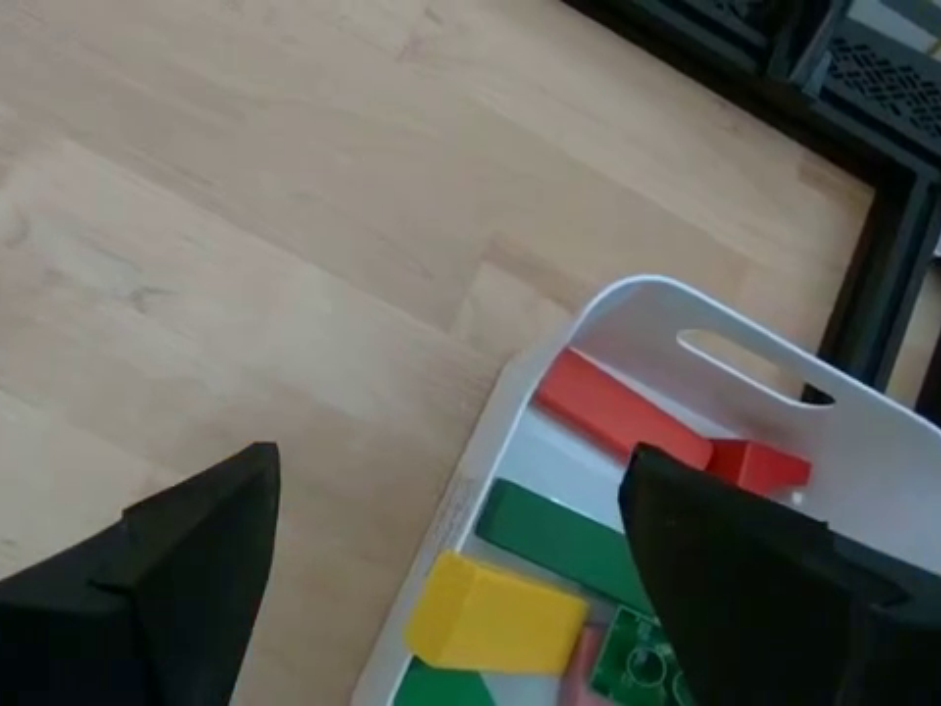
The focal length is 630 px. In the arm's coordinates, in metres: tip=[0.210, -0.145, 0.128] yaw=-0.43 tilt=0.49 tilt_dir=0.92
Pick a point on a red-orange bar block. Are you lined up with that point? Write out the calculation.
Red-orange bar block: at (583, 395)
Where the gripper would land: (382, 444)
Gap right in the picture ≈ 0.076 m
Gap up in the picture ≈ 0.018 m
Picture right, in the arm's axes = (cos(yaw), sin(yaw)) = (cos(-0.43), sin(-0.43)) = (0.909, -0.417)
Picture up, in the arm's axes = (-sin(yaw), cos(yaw)) = (0.417, 0.909)
Move = gap right × picture right + gap up × picture up = 0.076 × (0.909, -0.417) + 0.018 × (0.417, 0.909) = (0.077, -0.015) m
Goal = tip + move = (0.210, -0.145) + (0.077, -0.015) = (0.287, -0.160) m
Distance to move = √(0.077² + (-0.015)²) = 0.078 m
Lined up (within 0.02 m)? 0.078 ≥ 0.02, so no
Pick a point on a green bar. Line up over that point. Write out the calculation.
Green bar: at (526, 522)
Where the gripper would land: (382, 444)
Gap right in the picture ≈ 0.054 m
Gap up in the picture ≈ -0.029 m
Picture right, in the arm's axes = (cos(yaw), sin(yaw)) = (cos(-0.43), sin(-0.43)) = (0.909, -0.417)
Picture up, in the arm's axes = (-sin(yaw), cos(yaw)) = (0.417, 0.909)
Move = gap right × picture right + gap up × picture up = 0.054 × (0.909, -0.417) + (-0.029) × (0.417, 0.909) = (0.037, -0.049) m
Goal = tip + move = (0.210, -0.145) + (0.037, -0.049) = (0.247, -0.194) m
Distance to move = √(0.037² + (-0.049)²) = 0.061 m
Already lined up (within 0.02 m)? 0.061 ≥ 0.02, so no
